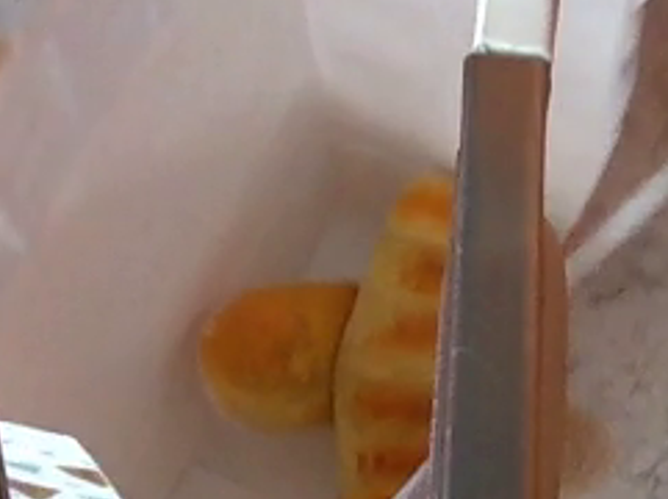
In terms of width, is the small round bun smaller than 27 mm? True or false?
False.

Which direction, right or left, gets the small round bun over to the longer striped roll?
Right.

